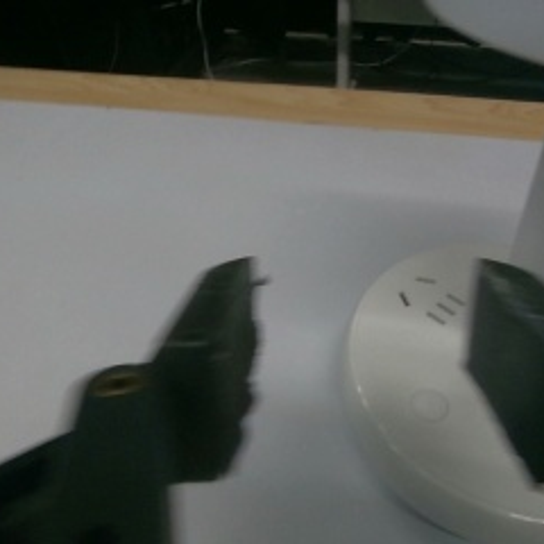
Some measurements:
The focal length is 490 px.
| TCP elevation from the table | 0.091 m |
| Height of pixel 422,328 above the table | 0.032 m |
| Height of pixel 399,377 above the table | 0.031 m |
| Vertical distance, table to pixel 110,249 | 0.000 m |
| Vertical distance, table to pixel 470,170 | 0.000 m |
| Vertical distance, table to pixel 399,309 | 0.031 m |
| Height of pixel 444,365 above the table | 0.032 m |
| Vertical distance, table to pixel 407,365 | 0.031 m |
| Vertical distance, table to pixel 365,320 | 0.030 m |
